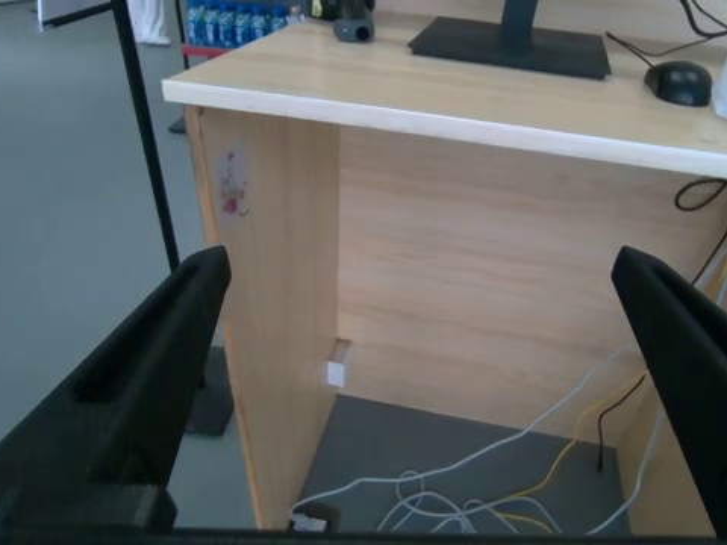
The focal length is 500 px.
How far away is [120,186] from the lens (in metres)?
2.12

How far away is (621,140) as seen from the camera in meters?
0.38

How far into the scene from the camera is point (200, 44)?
173.9 centimetres

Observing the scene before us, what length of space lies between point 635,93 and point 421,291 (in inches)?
25.22

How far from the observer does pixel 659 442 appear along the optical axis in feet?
3.21

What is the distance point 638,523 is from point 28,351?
1.70 metres

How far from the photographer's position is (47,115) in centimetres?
262.0

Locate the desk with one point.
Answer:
(480, 288)

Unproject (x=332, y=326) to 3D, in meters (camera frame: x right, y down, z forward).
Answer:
(-0.073, 0.127, 1.145)

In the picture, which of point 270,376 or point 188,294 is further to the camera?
point 270,376

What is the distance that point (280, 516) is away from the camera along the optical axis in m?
1.02

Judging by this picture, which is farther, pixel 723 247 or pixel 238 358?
pixel 723 247

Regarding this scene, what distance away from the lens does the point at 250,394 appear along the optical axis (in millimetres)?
752

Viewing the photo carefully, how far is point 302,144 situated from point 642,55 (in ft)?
1.57

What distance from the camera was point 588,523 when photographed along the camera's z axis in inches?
41.21

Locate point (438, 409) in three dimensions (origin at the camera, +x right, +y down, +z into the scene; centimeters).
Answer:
(19.7, 36.3, 127.4)

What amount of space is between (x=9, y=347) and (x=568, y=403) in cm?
160.8
